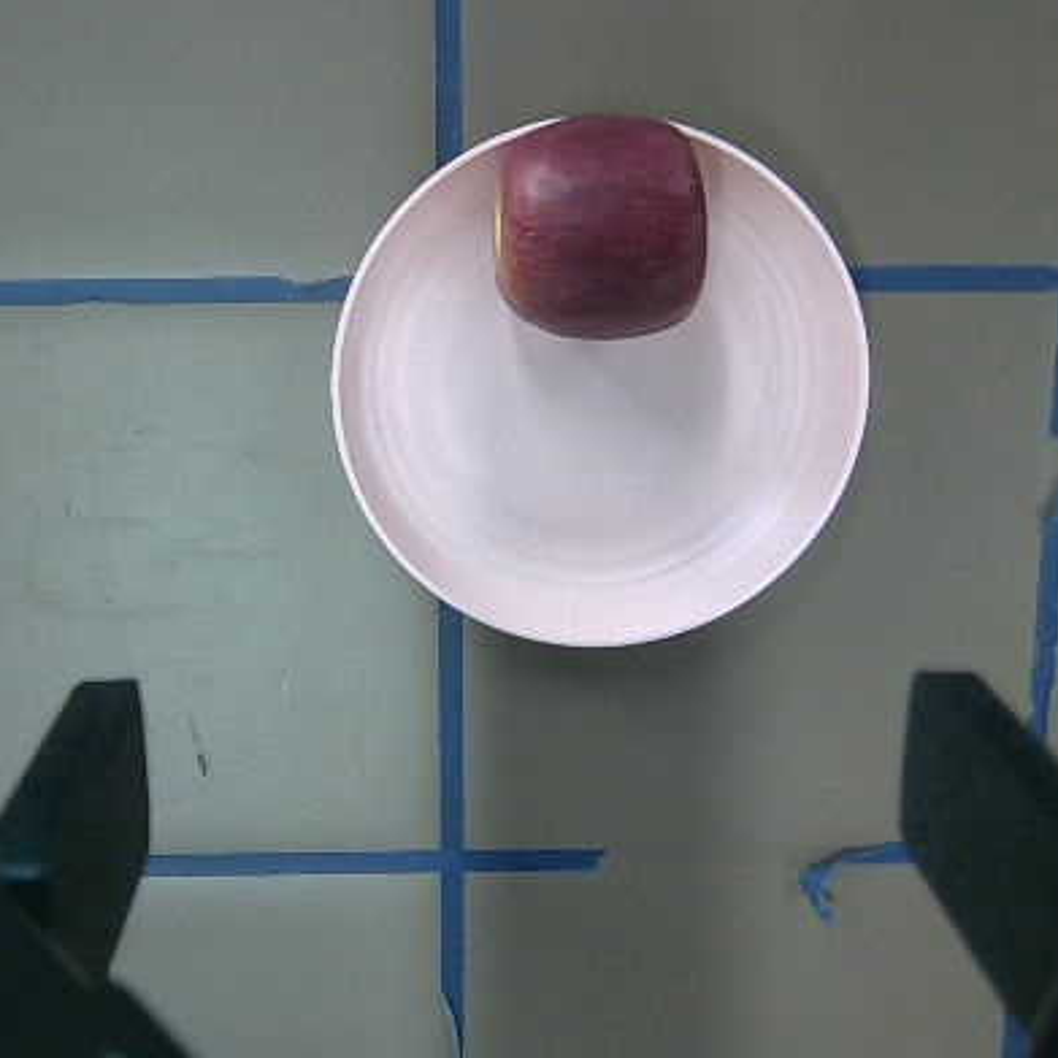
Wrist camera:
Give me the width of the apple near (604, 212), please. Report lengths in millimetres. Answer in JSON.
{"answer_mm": 67}

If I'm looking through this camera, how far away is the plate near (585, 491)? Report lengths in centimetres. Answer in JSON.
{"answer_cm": 49}

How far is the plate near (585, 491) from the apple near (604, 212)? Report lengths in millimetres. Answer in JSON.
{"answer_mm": 130}

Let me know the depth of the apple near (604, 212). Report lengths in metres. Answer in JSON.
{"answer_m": 0.40}

